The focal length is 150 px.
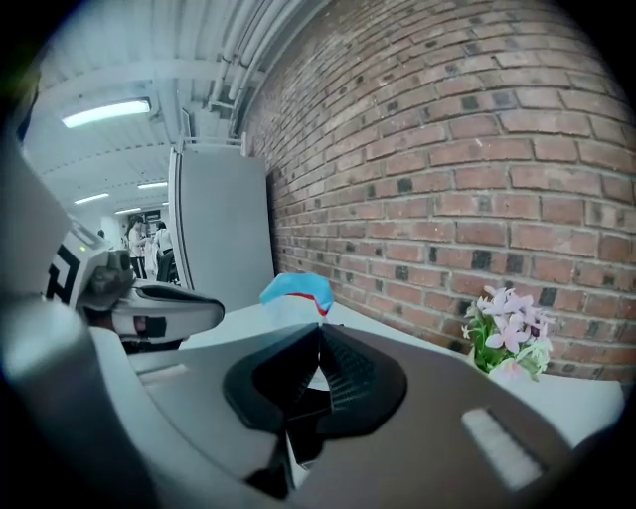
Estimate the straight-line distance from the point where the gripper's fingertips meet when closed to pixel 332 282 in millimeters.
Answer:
514

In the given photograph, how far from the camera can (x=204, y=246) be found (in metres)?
0.66

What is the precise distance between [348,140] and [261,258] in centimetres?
76.0

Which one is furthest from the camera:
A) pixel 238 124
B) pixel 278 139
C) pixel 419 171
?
pixel 238 124

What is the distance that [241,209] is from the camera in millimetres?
768

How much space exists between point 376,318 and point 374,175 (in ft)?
1.48

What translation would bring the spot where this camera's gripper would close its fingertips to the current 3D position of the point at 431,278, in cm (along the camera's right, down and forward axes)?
(27.9, 1.3, 21.0)

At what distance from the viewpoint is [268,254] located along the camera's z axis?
906mm

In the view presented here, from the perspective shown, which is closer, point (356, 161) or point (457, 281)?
point (457, 281)

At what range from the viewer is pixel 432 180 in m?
0.28

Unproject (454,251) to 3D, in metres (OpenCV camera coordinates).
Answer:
(0.296, -0.002, 0.267)

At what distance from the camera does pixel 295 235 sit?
0.78m

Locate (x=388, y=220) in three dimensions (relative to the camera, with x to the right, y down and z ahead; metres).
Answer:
(0.184, -0.087, 0.387)

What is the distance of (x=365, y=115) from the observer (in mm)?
357

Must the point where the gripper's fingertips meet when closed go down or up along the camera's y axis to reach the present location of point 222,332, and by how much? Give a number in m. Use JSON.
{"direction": "down", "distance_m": 0.208}

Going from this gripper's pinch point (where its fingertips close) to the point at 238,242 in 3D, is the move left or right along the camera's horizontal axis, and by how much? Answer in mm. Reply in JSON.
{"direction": "left", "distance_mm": 457}

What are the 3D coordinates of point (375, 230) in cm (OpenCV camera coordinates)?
(15.9, -6.4, 42.2)

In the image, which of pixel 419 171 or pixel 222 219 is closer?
pixel 419 171

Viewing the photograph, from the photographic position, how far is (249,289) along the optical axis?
84.3 centimetres

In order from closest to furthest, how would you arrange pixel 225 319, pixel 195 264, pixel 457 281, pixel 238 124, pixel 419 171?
pixel 457 281
pixel 419 171
pixel 225 319
pixel 195 264
pixel 238 124

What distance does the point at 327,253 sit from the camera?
60.5 centimetres

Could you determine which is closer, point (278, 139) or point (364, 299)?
point (364, 299)

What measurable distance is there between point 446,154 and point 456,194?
3.63 inches

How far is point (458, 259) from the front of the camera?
0.860ft

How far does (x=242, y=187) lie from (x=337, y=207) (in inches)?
23.11

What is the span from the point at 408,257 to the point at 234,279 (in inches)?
33.40

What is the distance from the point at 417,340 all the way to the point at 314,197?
61.8 cm
